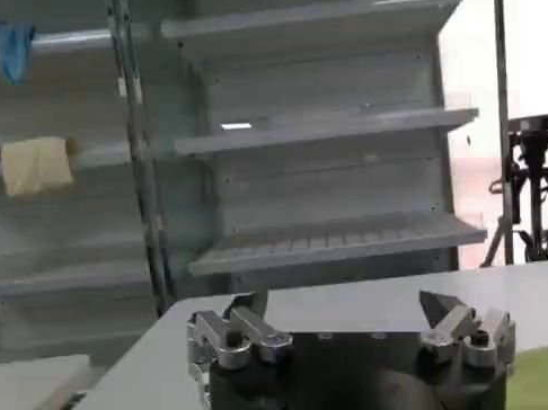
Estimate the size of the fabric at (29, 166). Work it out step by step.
Real span ≈ 18.9 cm
Opposite edges: (2, 172), (68, 159)
Span in the image = √((68 − 2)² + (172 − 159)²) = 67 px
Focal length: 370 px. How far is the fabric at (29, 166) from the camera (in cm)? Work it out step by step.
Distance = focal length × real span / span in the image = 370 × 18.9 / 67 = 104.4 cm
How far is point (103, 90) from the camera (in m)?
1.431
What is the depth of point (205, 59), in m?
1.367
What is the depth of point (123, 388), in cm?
39.9
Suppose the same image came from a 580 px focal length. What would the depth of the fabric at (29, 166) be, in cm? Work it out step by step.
Distance = focal length × real span / span in the image = 580 × 18.9 / 67 = 163.6 cm
